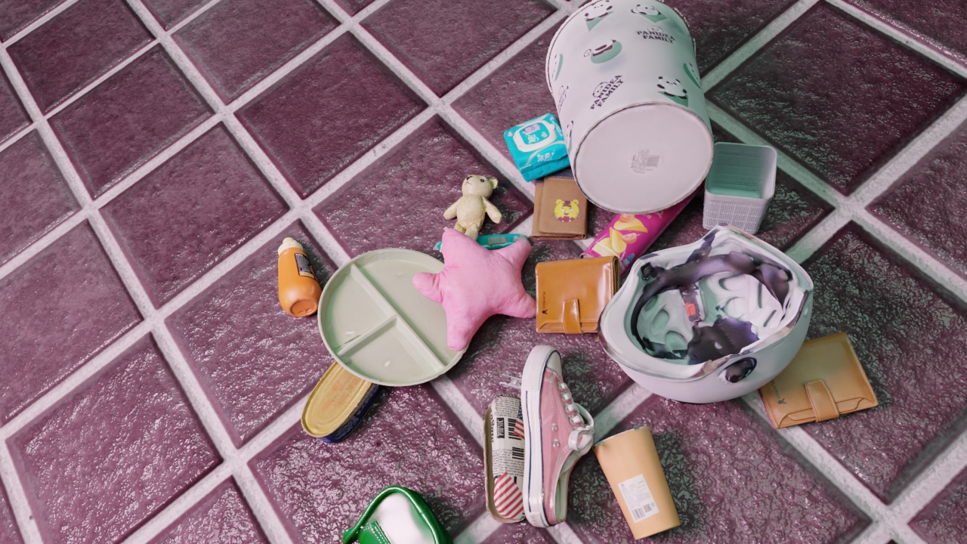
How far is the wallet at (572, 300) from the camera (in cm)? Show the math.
Edge pixels: (535, 285), (619, 285)
True size ≈ 11.9 cm
Size in the image = 619 − 535 = 84 px
Focal length ≈ 690 px
Depth = focal length × true size / size in the image = 690 × 11.9 / 84 = 97.8 cm
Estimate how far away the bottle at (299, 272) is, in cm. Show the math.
Edge pixels: (293, 238), (294, 316)
True size ≈ 12.7 cm
Size in the image = √((294 − 293)² + (316 − 238)²) = 78 px
Depth = focal length × true size / size in the image = 690 × 12.7 / 78 = 112.3 cm
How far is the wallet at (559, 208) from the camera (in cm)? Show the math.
Edge pixels: (564, 170), (564, 239)
True size ≈ 11.0 cm
Size in the image = 239 − 170 = 69 px
Depth = focal length × true size / size in the image = 690 × 11.0 / 69 = 110.0 cm
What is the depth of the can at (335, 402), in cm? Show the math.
Edge pixels: (353, 374), (318, 438)
True size ≈ 10.7 cm
Size in the image = √((353 − 318)² + (438 − 374)²) = 73 px
Depth = focal length × true size / size in the image = 690 × 10.7 / 73 = 101.1 cm
